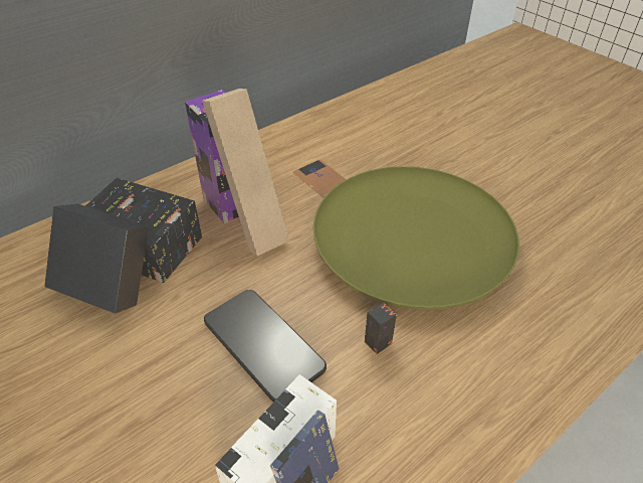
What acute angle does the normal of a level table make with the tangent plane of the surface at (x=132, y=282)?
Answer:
0°
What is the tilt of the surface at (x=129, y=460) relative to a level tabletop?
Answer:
0°
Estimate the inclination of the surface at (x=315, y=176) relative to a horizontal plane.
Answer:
0°
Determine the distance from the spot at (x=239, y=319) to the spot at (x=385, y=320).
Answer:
6.8 inches
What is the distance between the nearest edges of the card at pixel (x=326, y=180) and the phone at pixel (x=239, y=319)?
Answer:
7.9 inches
